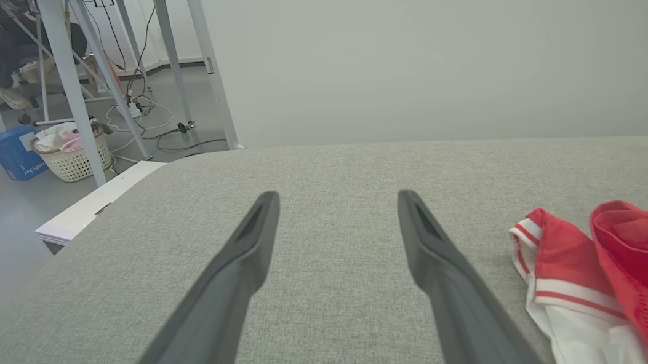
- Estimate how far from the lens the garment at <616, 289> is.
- approx. 0.162m
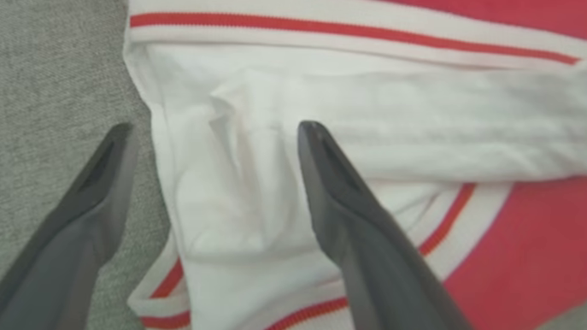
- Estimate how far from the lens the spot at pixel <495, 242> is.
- approx. 0.137m
